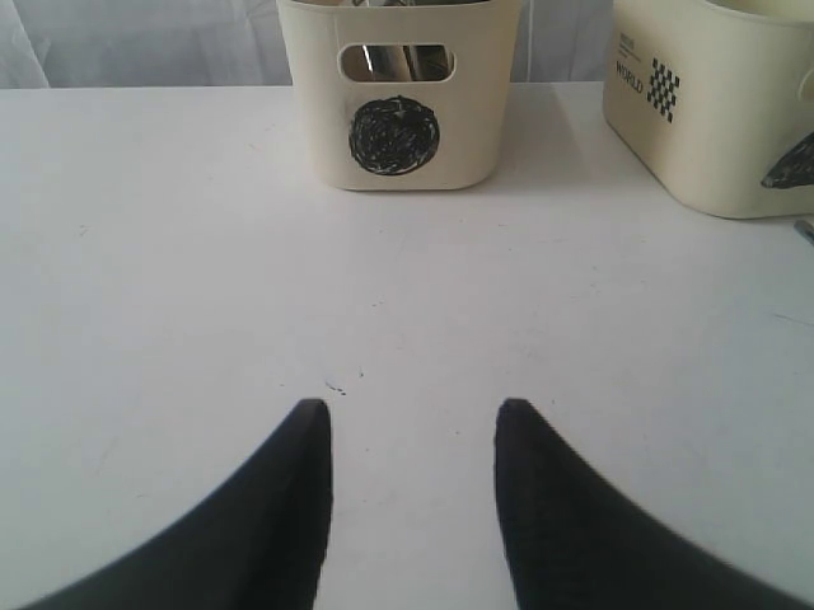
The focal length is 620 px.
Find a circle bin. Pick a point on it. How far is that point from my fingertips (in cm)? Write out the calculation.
Where the fingertips would meet: at (414, 443), depth ~ 12.0 cm
Circle bin: at (379, 136), depth ~ 45.9 cm
Forward = object depth - fingertip depth = 45.9 - 12.0 = 33.9 cm
Right of the fingertips ~ -2.1 cm
Down from the fingertips ~ -13.5 cm
Total distance = sqrt(forward**2 + right**2 + down**2) = sqrt(33.9**2 + (-2.1)**2 + (-13.5)**2) = 36.5 cm
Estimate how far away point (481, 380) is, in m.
0.336
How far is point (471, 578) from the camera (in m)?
0.250
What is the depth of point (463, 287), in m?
0.401
